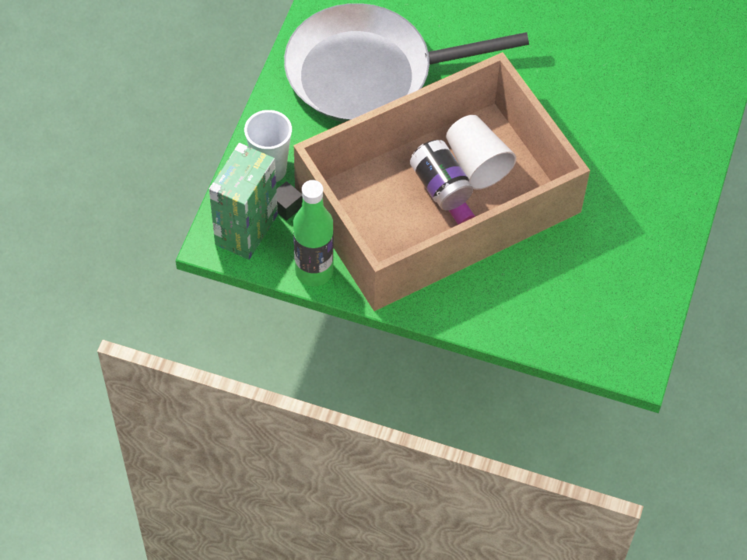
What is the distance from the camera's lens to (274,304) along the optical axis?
3694 mm

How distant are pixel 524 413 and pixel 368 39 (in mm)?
890

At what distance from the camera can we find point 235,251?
9.374 ft

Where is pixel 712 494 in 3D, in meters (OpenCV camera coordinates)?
(0.651, 0.412, 3.499)

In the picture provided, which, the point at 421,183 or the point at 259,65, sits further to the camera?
the point at 259,65

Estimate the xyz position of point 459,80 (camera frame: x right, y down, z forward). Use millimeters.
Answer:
(137, -318, 2901)

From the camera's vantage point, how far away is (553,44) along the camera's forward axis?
3.08m

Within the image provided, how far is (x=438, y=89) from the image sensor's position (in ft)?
9.48

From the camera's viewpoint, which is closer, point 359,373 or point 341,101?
point 341,101

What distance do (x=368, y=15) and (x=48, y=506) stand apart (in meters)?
1.14

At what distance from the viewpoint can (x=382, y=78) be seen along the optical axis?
3.04m

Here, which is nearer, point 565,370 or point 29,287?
point 565,370

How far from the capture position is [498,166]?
293.6 cm

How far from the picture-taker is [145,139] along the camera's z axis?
389.4cm

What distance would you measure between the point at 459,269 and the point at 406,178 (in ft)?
0.62

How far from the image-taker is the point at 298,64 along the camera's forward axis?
3038 millimetres

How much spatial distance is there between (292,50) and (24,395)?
3.252ft
